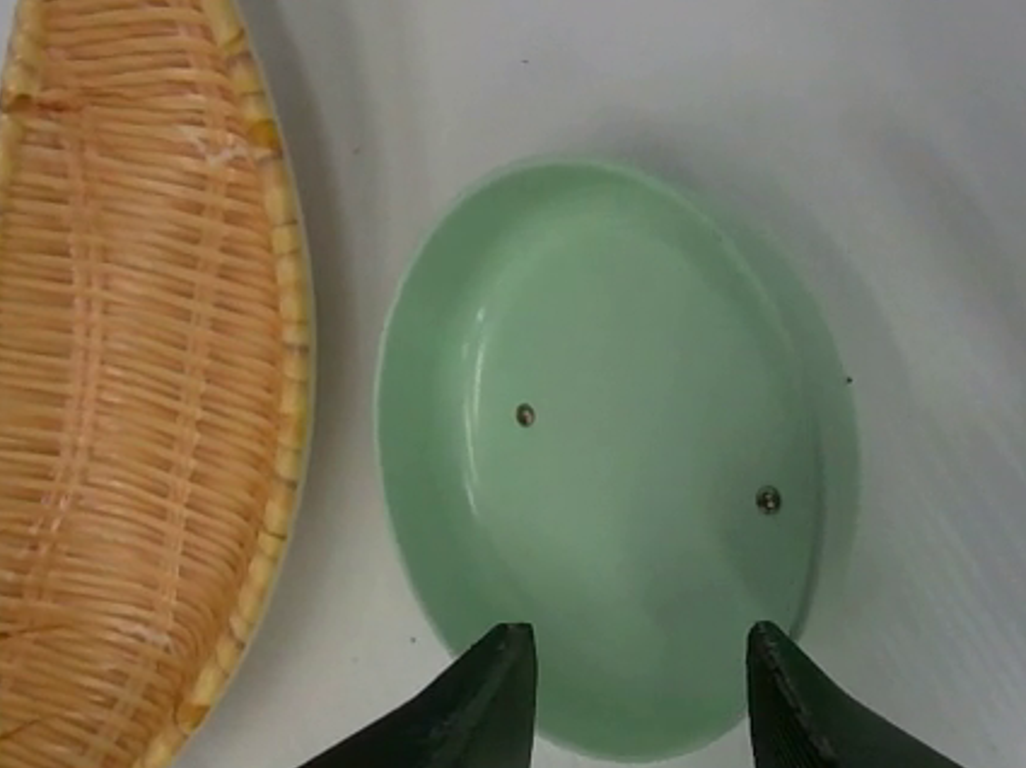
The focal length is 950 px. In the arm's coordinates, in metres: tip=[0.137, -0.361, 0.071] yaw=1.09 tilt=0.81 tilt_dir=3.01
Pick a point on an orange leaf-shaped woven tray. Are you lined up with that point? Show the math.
Orange leaf-shaped woven tray: pixel (136, 380)
Where the gripper would land if it went straight down: (726, 584)
Offset right in the picture ≈ -0.156 m
Offset up in the picture ≈ 0.046 m
Picture right, in the arm's axes = (cos(yaw), sin(yaw)) = (cos(1.09), sin(1.09)) = (0.462, 0.887)
Picture up, in the arm's axes = (-sin(yaw), cos(yaw)) = (-0.887, 0.462)
Move = offset right × picture right + offset up × picture up = -0.156 × (0.462, 0.887) + 0.046 × (-0.887, 0.462) = (-0.113, -0.117) m
Target = tip + move = (0.137, -0.361) + (-0.113, -0.117) = (0.024, -0.478) m
Distance to move = √((-0.113)² + (-0.117)²) = 0.163 m
Lined up (within 0.02 m)? 0.163 ≥ 0.02, so no
